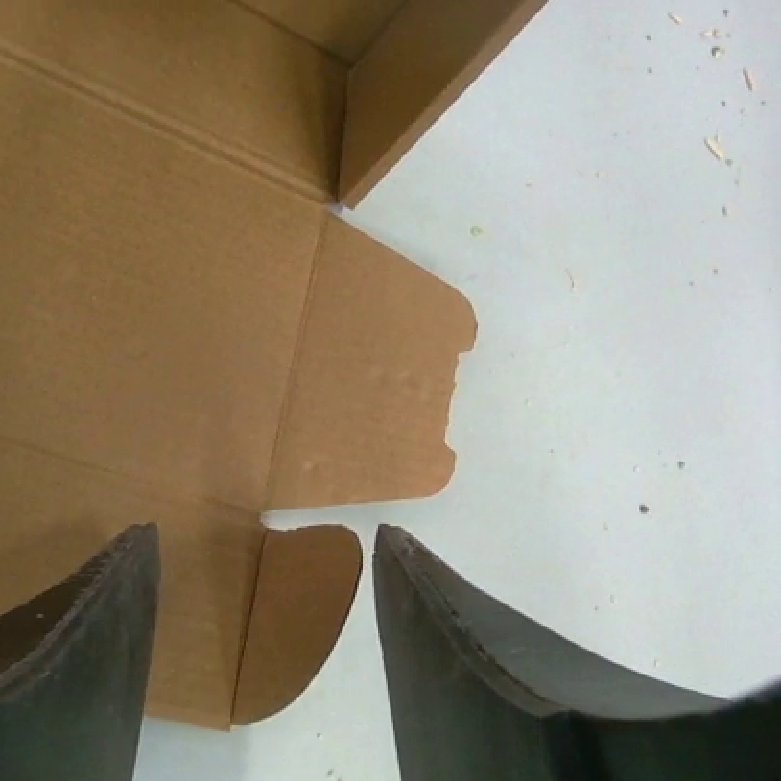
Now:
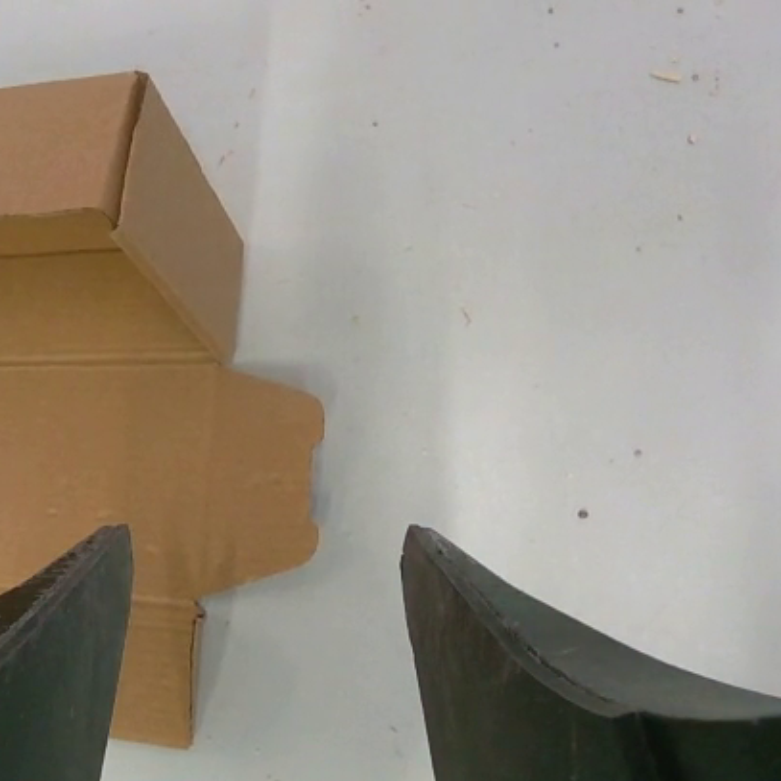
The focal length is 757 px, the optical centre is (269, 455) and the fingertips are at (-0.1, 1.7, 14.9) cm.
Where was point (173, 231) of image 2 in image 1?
out of view
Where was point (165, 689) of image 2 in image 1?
[208, 641]
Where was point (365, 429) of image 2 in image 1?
[478, 356]
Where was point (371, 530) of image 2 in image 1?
[472, 474]
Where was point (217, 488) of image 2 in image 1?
[315, 367]
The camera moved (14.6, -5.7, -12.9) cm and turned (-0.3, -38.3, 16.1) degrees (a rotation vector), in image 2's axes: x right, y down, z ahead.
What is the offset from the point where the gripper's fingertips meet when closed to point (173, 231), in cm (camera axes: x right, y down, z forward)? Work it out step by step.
In image 1: out of view, so can't triangulate
Estimated depth ≈ 23.9 cm
Right of the camera = (x - centre x) · depth / focal length = (173 - 269) · 23.9 / 757 = -3.0 cm
Down from the camera = (y - centre y) · depth / focal length = (231 - 455) · 23.9 / 757 = -7.1 cm
Offset = (right, down, depth) - fingertips = (-3.0, -7.1, 23.9) - (-0.1, 1.7, 14.9) = (-2.9, -8.8, 9.0) cm
Would the fingertips close on that exact spot? no
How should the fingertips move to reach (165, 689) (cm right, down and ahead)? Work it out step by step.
In image 1: (208, 641)
Lens distortion: small
Corrected for the turn = (208, 641) rotated by (0.3, 38.3, -16.1) degrees = (840, 606)
Parallax in x = 840 - 165 = 675 px
Pixels from centre = 840 - 269 = 571 px
Depth = (focal length · move right - pixels from centre · move ahead) / parallax = (757 · 14.6 - 571 · (-12.9)) / 675 = (11052.2 - (-7365.9)) / 675 = 18418.1 / 675 = 27.3 cm
Right of the camera = (x - centre x) · depth / focal length = (165 - 269) · 27.3 / 757 = -3.8 cm
Down from the camera = (y - centre y) · depth / focal length = (689 - 455) · 27.3 / 757 = 8.4 cm
Offset = (right, down, depth) - fingertips = (-3.8, 8.4, 27.3) - (-0.1, 1.7, 14.9) = (-3.7, 6.7, 12.4) cm
Would the fingertips close on that exact spot? no
